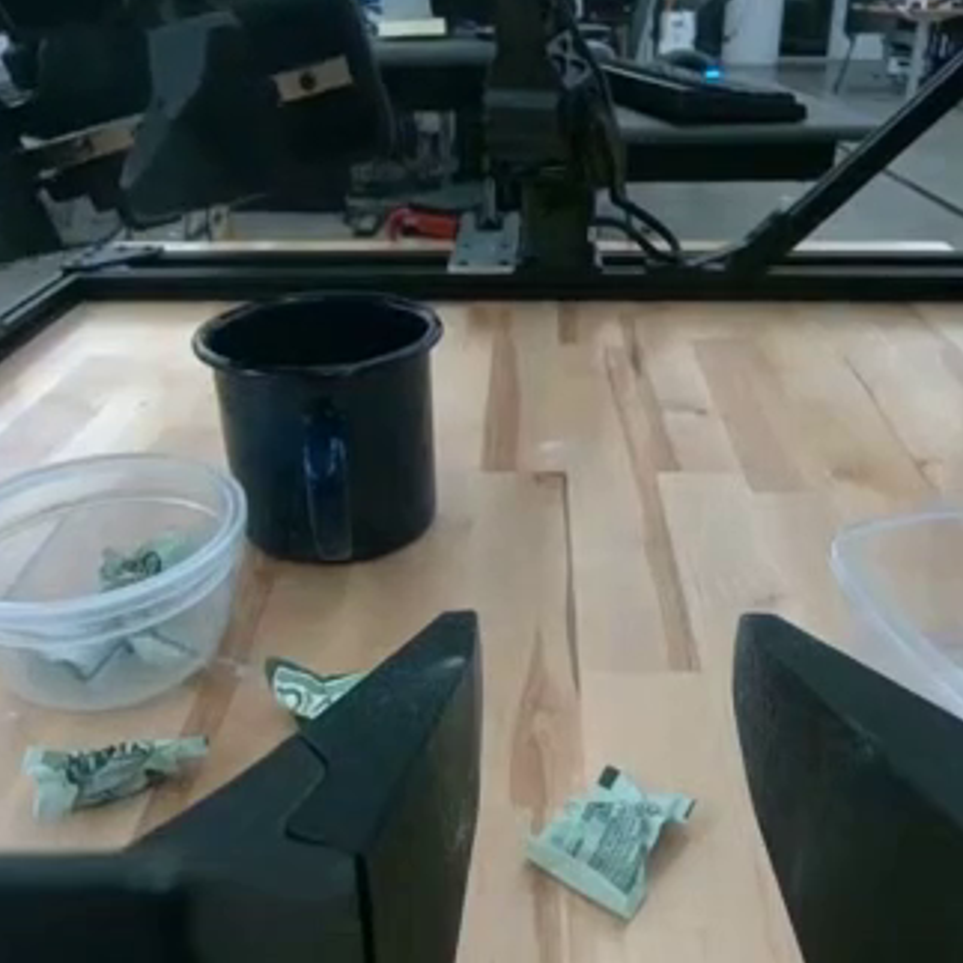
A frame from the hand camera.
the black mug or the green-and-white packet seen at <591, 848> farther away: the black mug
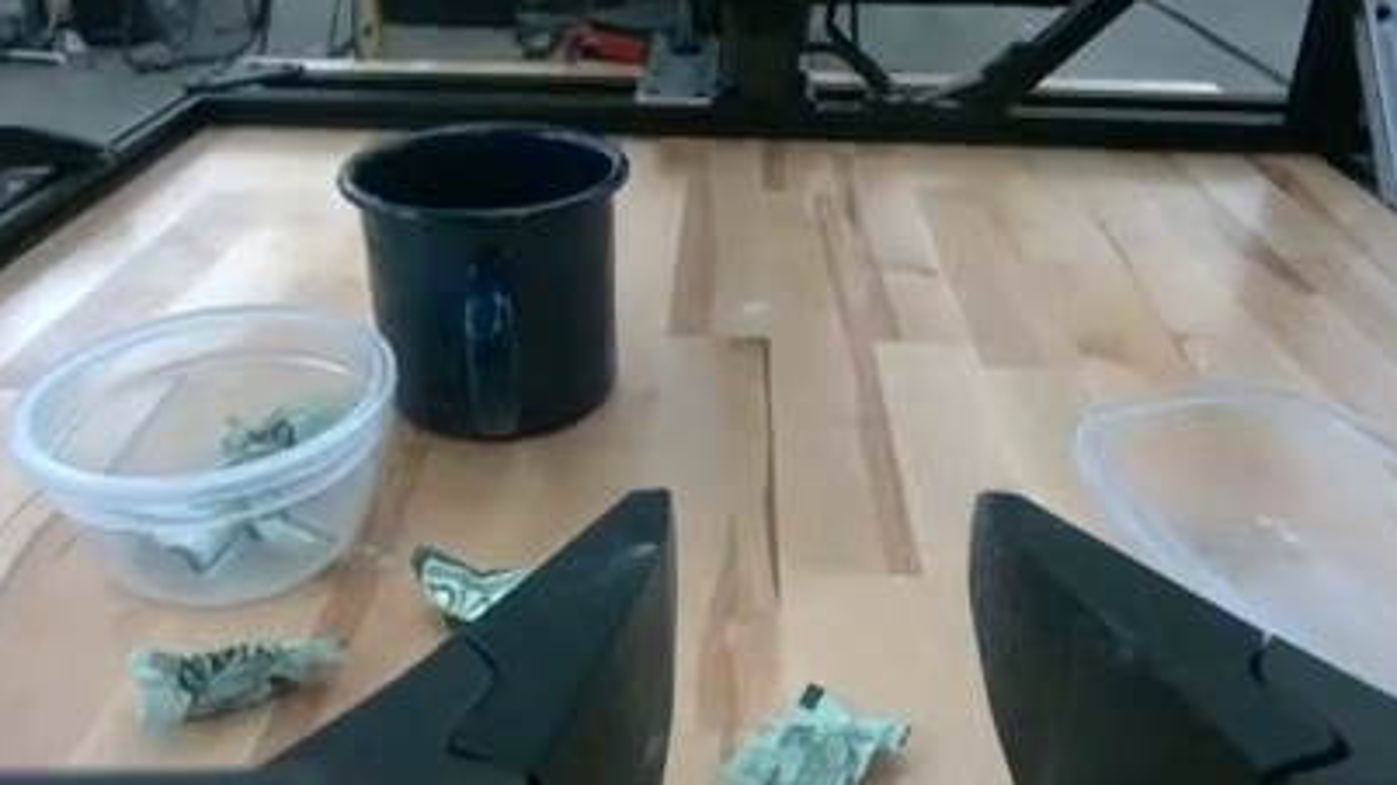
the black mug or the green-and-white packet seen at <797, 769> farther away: the black mug
